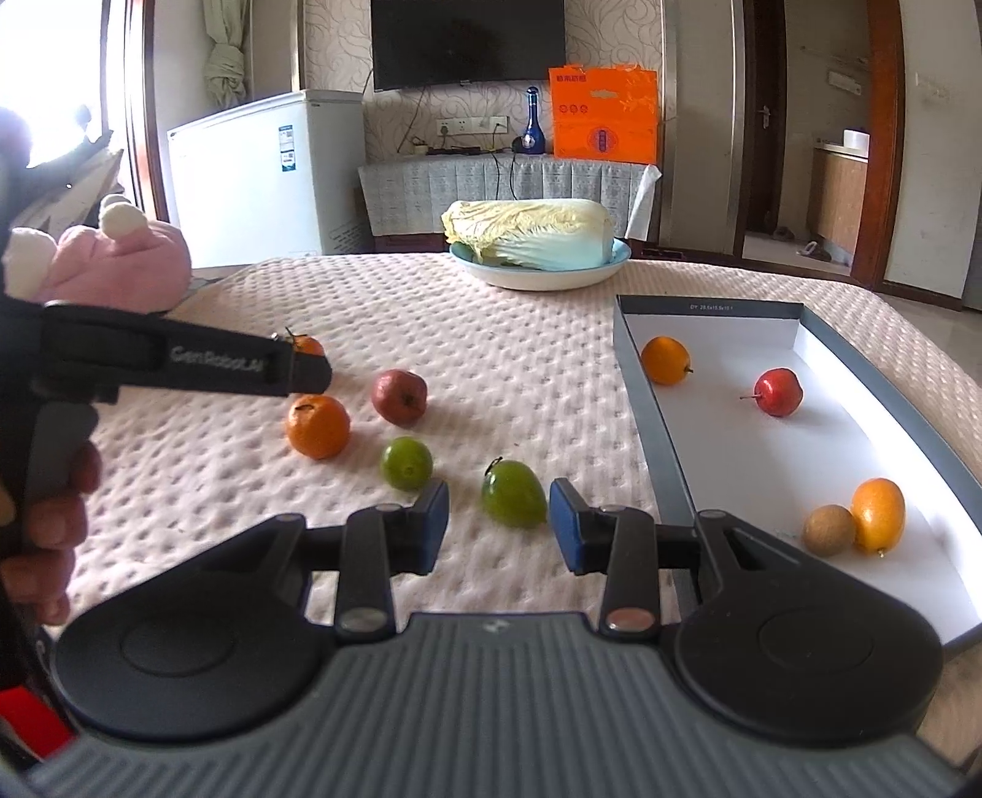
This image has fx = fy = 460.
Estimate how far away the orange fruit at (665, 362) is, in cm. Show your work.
Actual size ≈ 3.5 cm
Edges: (653, 337), (677, 384)
Apparent size = √((677 − 653)² + (384 − 337)²) = 53 px
Distance from the camera = focal length × actual size / apparent size = 460 × 3.5 / 53 = 30.4 cm
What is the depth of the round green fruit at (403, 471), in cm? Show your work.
Actual size ≈ 2.7 cm
Edges: (396, 489), (418, 440)
Apparent size = √((418 − 396)² + (489 − 440)²) = 54 px
Distance from the camera = focal length × actual size / apparent size = 460 × 2.7 / 54 = 23.0 cm
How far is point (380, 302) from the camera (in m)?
0.452
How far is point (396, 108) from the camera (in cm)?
194.8
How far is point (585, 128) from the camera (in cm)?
153.3
